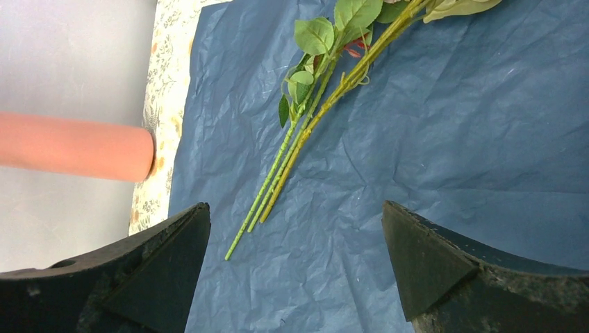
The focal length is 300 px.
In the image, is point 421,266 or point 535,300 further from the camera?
point 421,266

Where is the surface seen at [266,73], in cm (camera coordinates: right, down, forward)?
(-3.8, -11.9, 37.1)

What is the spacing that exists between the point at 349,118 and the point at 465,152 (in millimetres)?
106

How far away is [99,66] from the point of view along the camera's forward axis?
731 millimetres

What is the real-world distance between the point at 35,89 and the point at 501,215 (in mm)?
876

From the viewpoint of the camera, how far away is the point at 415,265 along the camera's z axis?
10.7cm

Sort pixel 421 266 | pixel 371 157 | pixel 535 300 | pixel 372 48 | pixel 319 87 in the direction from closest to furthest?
pixel 535 300
pixel 421 266
pixel 372 48
pixel 371 157
pixel 319 87

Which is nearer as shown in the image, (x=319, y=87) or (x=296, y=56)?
(x=319, y=87)

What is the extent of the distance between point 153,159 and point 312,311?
1.659ft

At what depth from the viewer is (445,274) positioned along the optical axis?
8.5 centimetres

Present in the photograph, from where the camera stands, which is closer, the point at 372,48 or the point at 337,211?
the point at 372,48

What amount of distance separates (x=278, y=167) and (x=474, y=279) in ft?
0.91

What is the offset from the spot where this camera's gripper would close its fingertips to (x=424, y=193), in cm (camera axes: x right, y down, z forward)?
(9.9, 0.0, 8.2)

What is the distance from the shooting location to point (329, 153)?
29.8 centimetres

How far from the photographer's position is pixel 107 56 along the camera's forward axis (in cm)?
74.0

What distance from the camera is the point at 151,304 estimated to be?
8.9cm

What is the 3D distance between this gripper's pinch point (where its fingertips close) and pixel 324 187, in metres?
0.15

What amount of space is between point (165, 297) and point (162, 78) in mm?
667

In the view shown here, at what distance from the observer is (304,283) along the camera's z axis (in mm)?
307

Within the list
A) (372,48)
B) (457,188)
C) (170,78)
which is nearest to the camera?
(457,188)

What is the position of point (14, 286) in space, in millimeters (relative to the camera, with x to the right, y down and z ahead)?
(-45, 18, 47)

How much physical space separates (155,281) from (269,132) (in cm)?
28.5

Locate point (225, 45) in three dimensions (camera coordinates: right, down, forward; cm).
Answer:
(-11.0, -19.1, 45.9)

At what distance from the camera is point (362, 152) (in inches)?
10.70

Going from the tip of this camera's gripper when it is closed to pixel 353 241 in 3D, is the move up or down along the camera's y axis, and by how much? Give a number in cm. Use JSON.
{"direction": "down", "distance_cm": 4.5}

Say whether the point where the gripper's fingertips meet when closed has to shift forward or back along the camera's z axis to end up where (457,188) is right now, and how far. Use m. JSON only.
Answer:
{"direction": "forward", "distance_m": 0.066}

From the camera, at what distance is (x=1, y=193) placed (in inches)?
25.06
